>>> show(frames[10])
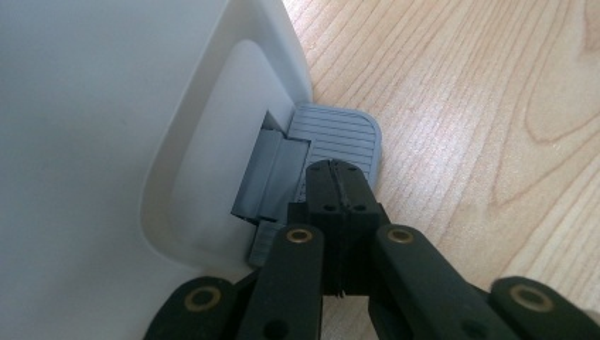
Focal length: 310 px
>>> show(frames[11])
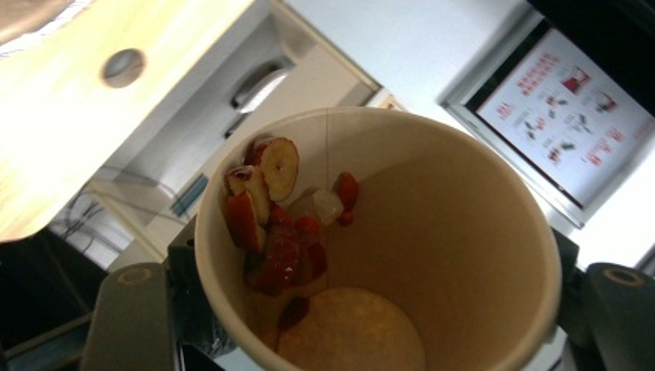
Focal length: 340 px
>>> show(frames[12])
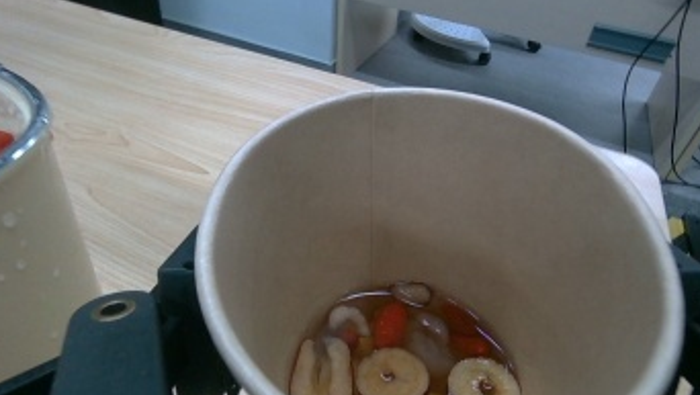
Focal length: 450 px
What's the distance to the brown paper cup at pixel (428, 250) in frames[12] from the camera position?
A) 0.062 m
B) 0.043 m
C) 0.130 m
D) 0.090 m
C)
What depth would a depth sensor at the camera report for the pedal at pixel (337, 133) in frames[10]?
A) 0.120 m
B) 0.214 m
A)
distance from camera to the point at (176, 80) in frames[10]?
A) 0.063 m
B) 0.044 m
A)
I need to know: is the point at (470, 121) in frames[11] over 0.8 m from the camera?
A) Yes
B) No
A)
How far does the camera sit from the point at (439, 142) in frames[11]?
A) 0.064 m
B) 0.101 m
B)
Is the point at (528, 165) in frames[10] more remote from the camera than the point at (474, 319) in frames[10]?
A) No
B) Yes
B)
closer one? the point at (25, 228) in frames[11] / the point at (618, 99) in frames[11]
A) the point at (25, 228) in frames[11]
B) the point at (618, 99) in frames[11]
A)
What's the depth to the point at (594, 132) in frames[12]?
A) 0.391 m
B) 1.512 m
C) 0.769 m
B)
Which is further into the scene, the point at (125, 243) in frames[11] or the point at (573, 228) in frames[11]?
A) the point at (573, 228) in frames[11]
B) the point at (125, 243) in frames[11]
B)
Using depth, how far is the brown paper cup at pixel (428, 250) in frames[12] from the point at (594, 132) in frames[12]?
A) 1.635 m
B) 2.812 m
A)
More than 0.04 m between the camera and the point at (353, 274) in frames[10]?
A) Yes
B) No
A)
